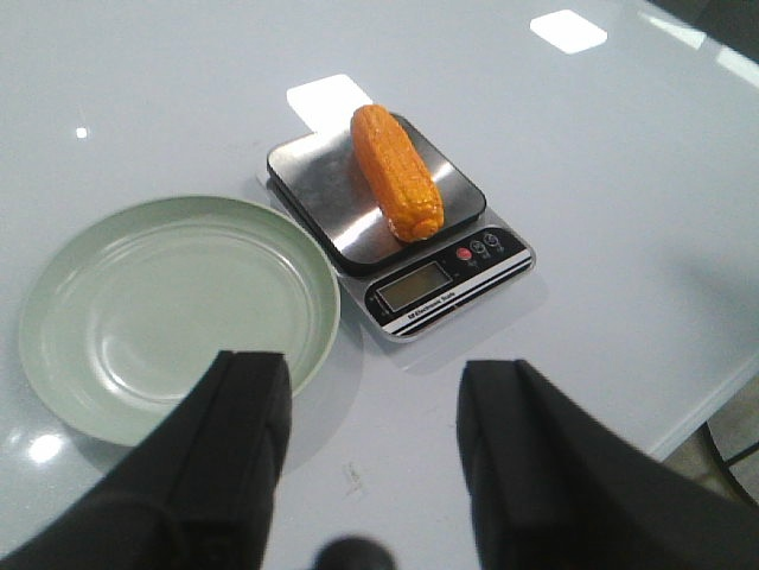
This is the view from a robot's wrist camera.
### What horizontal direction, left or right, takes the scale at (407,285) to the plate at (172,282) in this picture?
Left

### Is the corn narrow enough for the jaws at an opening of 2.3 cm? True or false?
False

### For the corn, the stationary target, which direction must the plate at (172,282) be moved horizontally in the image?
Right

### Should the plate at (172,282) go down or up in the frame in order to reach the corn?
Up

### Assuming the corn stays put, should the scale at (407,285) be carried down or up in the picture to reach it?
Up

